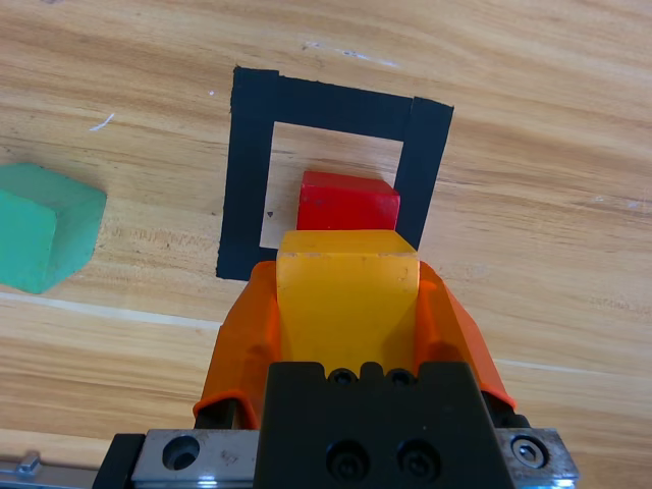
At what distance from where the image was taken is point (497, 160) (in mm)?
195

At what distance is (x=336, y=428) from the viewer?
0.229 ft

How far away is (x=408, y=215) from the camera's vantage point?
0.20 m

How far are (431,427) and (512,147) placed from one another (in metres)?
0.17

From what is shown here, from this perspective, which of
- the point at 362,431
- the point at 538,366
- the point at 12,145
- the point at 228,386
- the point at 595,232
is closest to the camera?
the point at 362,431

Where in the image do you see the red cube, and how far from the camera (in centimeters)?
(348,200), 16.0 centimeters

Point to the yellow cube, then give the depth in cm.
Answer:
[348, 286], 12.0 cm

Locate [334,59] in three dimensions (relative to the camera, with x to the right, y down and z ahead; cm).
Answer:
(0.4, -8.7, 17.9)

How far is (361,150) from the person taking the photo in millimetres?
192

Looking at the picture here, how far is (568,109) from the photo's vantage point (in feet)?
0.62

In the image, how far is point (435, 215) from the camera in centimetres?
20.4

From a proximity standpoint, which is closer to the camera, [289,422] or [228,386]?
[289,422]

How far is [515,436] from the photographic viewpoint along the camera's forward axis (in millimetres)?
78

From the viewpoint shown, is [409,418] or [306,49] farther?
[306,49]

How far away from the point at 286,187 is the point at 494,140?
0.340ft

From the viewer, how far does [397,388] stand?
78mm

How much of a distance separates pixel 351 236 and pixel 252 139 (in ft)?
0.28

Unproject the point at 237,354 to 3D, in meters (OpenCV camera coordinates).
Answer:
(-0.022, 0.025, 0.100)

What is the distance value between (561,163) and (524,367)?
0.12 metres
